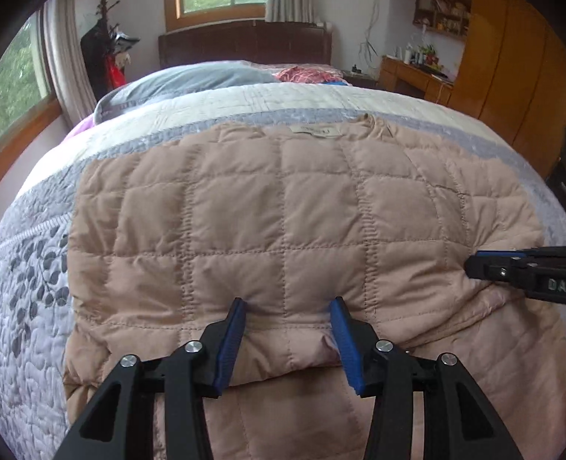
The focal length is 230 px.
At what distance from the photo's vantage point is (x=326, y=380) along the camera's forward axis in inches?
3.85

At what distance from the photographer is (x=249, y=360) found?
3.81 inches

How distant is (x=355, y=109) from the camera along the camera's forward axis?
1.076 ft

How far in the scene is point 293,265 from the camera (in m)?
0.11

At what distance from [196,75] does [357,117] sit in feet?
2.02

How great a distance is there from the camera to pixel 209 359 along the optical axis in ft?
0.22

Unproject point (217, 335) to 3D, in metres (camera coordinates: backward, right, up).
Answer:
(-0.080, -0.026, -0.041)

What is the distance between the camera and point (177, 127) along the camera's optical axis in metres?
0.28

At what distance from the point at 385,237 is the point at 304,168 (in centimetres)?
6.4

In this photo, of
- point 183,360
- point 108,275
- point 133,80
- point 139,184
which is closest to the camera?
point 183,360

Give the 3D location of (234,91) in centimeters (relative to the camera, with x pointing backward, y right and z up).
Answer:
(-38.8, -9.8, 28.0)

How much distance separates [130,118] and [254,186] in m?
0.42

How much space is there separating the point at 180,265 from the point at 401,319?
125 millimetres

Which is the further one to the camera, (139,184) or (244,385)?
(139,184)

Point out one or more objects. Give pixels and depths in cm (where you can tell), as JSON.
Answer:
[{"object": "beige quilted jacket", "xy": [287, 214], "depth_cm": 12.2}, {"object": "dark headboard", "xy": [246, 40]}, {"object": "blue-grey pillow", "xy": [198, 80], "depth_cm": 59.0}, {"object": "grey quilted bedspread", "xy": [30, 289]}]

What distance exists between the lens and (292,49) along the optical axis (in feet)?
5.84

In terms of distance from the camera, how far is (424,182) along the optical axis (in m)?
0.14

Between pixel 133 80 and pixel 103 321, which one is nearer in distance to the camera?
pixel 103 321
